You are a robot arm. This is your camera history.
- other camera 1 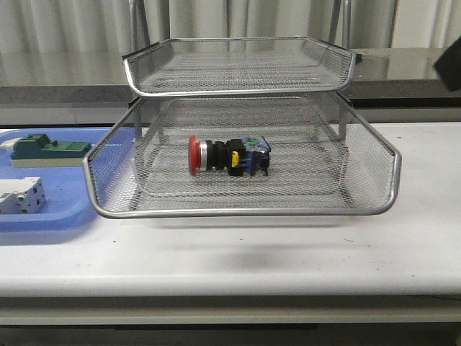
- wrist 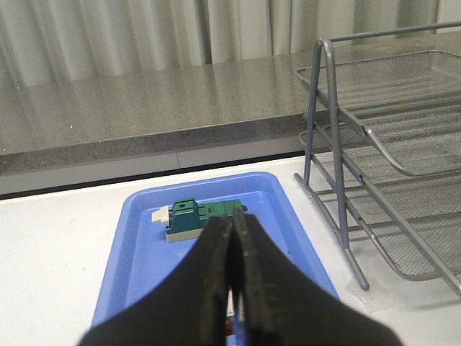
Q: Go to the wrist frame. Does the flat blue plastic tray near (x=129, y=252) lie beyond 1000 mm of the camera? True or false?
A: False.
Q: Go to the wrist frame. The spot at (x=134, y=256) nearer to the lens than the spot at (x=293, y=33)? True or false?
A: True.
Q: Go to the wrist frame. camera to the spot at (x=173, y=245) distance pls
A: 519 mm.
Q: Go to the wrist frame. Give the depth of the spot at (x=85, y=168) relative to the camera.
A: 704 mm.
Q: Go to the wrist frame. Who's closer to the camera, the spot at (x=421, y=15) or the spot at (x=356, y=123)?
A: The spot at (x=356, y=123).
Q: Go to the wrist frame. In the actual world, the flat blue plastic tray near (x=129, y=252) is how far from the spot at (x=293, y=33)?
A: 1039 mm.
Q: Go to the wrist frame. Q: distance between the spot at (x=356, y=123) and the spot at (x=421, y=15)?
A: 1196 mm.
